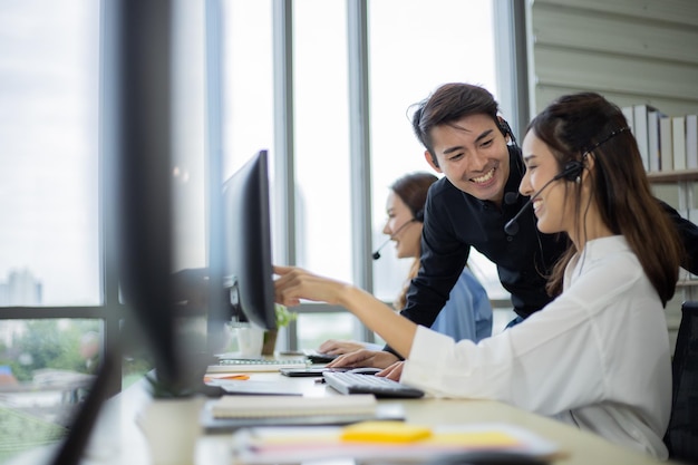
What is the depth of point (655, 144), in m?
3.408
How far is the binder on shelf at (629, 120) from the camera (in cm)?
345.0
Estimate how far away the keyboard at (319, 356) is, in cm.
198.2
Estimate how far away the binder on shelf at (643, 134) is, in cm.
342.6
